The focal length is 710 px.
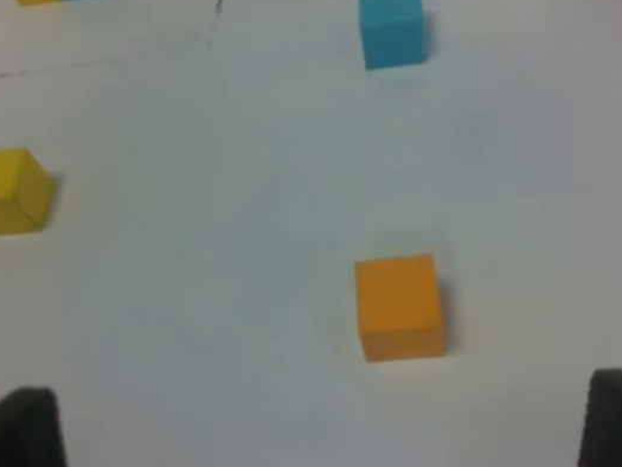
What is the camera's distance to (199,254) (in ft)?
1.41

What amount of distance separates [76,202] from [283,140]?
0.474 feet

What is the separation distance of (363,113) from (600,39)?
15.5cm

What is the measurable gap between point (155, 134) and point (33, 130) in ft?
0.33

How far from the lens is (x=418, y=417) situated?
0.35 meters

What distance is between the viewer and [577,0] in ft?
1.60

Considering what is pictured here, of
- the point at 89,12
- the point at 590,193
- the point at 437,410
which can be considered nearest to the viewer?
the point at 437,410

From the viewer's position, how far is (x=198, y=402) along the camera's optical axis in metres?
0.38

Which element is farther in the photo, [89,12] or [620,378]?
[89,12]

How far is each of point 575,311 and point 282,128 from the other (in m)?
0.22

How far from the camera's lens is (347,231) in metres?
0.42

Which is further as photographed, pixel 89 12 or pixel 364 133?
pixel 89 12

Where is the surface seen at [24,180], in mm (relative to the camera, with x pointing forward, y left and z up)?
(446, 180, 33)

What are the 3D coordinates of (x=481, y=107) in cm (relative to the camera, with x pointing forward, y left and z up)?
(45.2, -10.6, 7.9)

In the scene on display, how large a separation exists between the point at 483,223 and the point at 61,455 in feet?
1.05

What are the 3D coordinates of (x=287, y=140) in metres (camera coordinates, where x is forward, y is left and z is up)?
(0.468, 0.016, 0.061)

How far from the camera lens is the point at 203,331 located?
39.9cm

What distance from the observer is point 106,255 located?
0.44 metres

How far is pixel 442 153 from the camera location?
437mm

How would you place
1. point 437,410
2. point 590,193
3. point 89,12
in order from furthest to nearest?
1. point 89,12
2. point 590,193
3. point 437,410

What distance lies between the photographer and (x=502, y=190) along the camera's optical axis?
41.4 centimetres

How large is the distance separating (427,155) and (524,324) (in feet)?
0.40

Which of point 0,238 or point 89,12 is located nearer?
point 0,238
